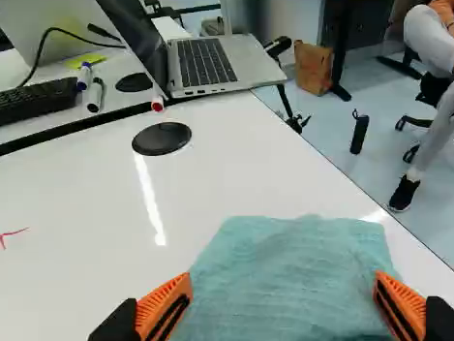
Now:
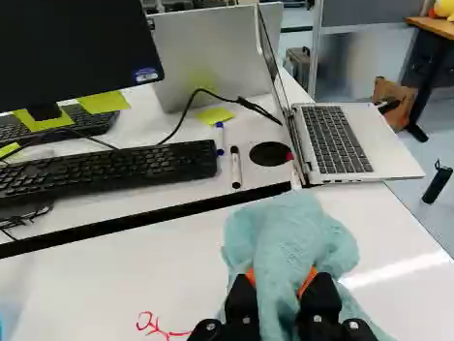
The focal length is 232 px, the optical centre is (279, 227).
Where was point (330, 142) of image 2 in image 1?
[200, 63]
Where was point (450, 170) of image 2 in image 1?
[367, 117]
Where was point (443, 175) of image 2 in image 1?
[363, 124]
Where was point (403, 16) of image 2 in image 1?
out of view
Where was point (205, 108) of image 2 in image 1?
[77, 57]
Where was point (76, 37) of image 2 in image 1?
out of view
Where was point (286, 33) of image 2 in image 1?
[207, 10]
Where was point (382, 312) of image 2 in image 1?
[226, 182]
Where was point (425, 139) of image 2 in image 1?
[349, 97]
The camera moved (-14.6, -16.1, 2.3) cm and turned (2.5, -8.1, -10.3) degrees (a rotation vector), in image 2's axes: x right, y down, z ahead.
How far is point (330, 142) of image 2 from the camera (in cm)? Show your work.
Match in image 1: (200, 63)
Lens distortion: small
Corrected for the turn = (200, 63) rotated by (-2.5, 8.1, 10.3) degrees = (264, 74)
Disparity in y = 74 - 142 = -68 px
Pixels from centre = 74 - 227 = -153 px
Depth = (focal length * move down - pixels from centre * move ahead) / disparity = (232 * (-16.1) - (-153) * 2.3) / (-68) = (-3735.2 - (-351.9)) / (-68) = -3383.3 / (-68) = 49.8 cm
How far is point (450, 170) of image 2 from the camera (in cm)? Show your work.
Match in image 1: (367, 117)
Lens distortion: small
Corrected for the turn = (367, 117) rotated by (-2.5, 8.1, 10.3) degrees = (424, 143)
Disparity in y = 143 - 170 = -27 px
Pixels from centre = 143 - 227 = -84 px
Depth = (focal length * move down - pixels from centre * move ahead) / disparity = (232 * (-16.1) - (-84) * 2.3) / (-27) = (-3735.2 - (-193.2)) / (-27) = -3542 / (-27) = 131.2 cm
